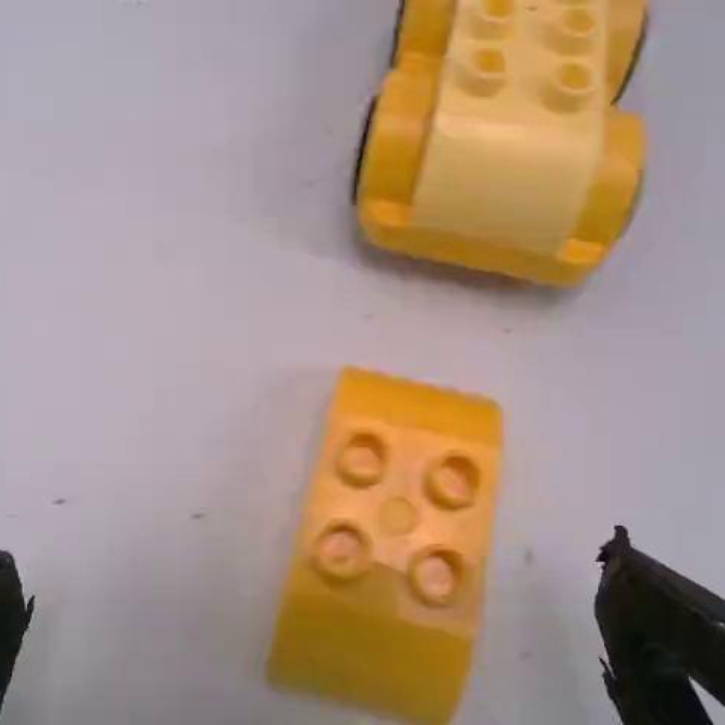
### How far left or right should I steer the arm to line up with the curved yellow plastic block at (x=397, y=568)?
In the left-right direction, the curved yellow plastic block at (x=397, y=568) is displaced from the claw by 0.5 in right.

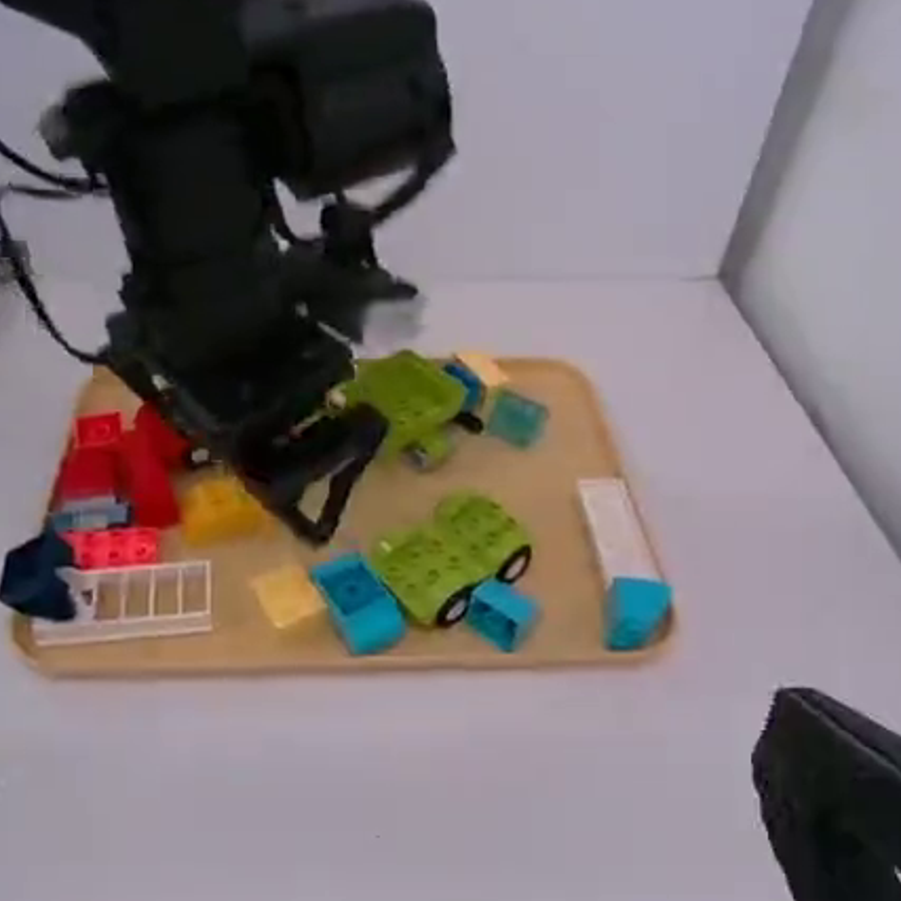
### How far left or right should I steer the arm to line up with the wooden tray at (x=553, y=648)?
In the left-right direction, the wooden tray at (x=553, y=648) is displaced from the claw by 4.1 in right.

